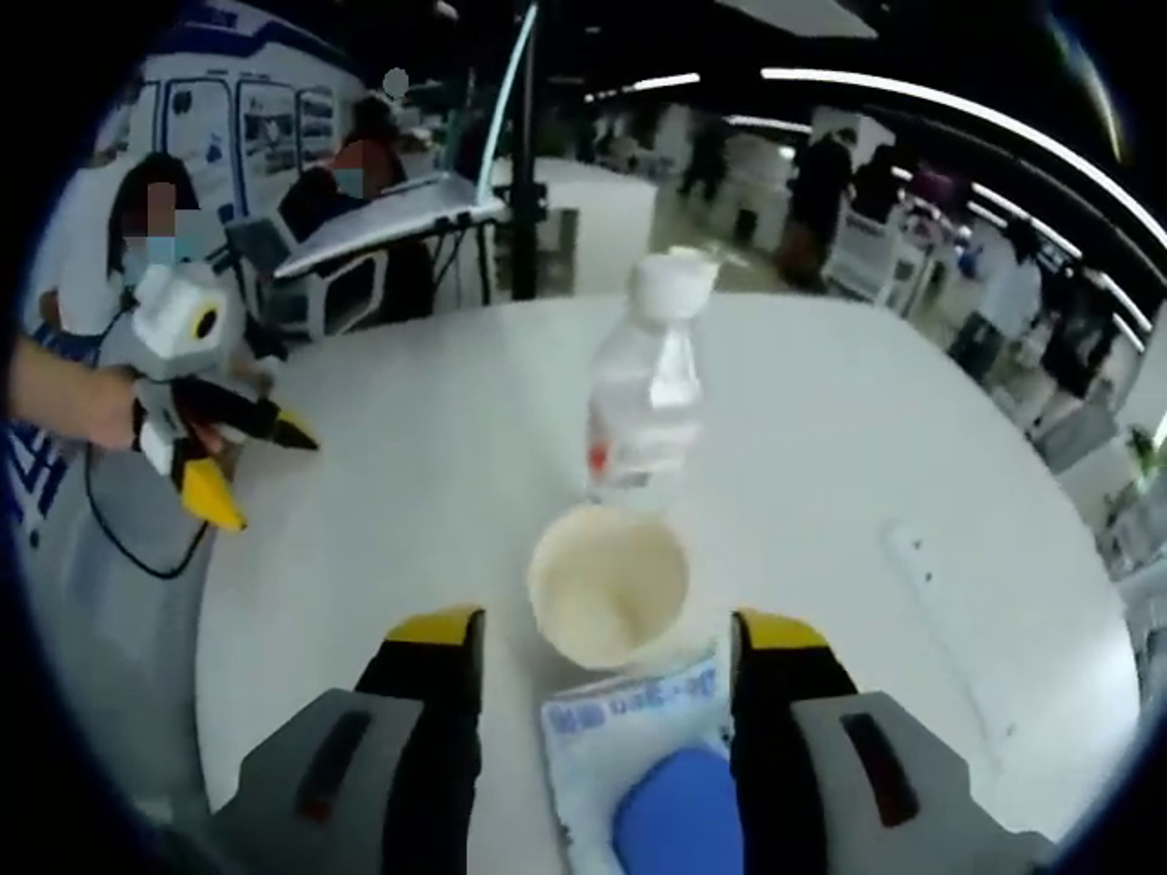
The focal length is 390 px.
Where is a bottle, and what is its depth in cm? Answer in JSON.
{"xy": [646, 378], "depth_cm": 16.0}
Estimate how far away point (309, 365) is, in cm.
37.5
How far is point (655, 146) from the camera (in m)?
3.264
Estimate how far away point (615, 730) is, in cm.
15.9
